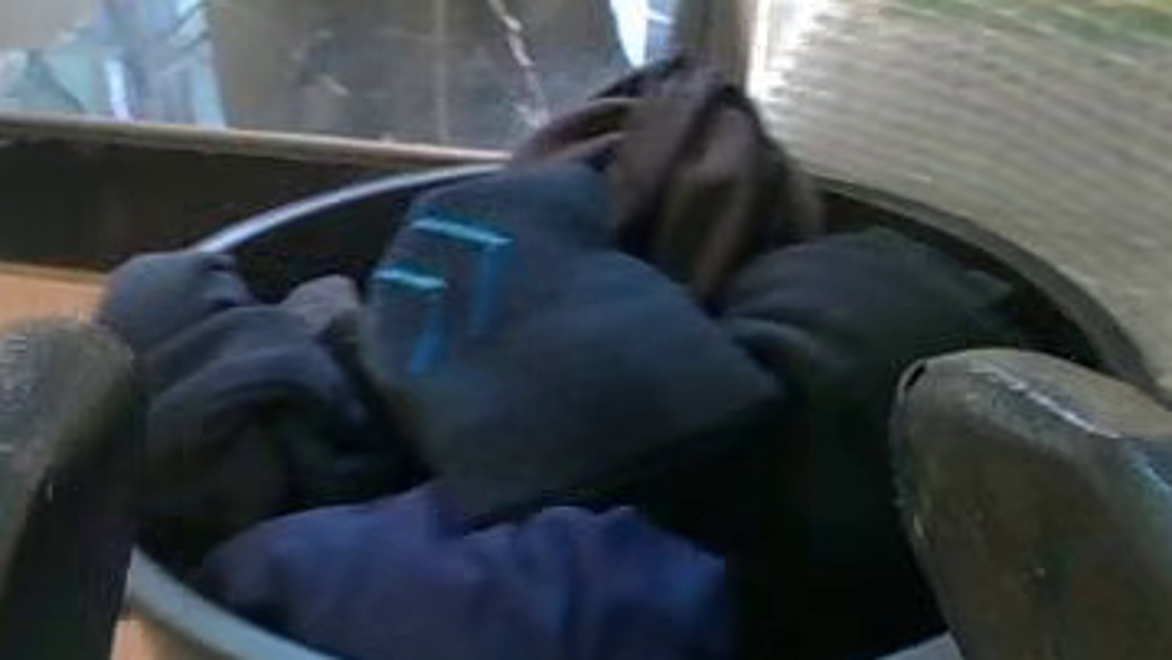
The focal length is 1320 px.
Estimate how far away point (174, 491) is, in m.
0.279
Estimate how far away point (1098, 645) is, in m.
0.076
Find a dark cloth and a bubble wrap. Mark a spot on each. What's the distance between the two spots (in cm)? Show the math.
Dark cloth: pixel (556, 599), depth ≈ 24.8 cm
Bubble wrap: pixel (1127, 34), depth ≈ 33.2 cm
Offset in the image plane ≈ 19.7 cm
Depth offset = 33.2 − 24.8 = 8.4 cm
Distance = √(offset in the image plane² + depth offset²) = √(19.7² + 8.4²) = 21.4 cm
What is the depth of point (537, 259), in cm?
29.4
